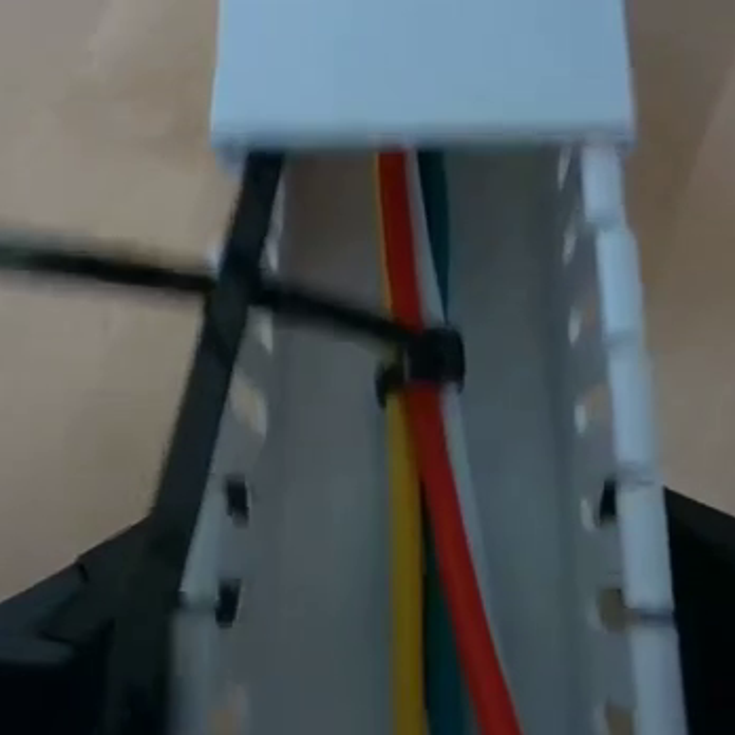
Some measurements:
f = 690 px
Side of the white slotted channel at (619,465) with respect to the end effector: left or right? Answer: right
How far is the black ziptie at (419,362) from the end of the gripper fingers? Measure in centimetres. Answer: about 2.3 centimetres
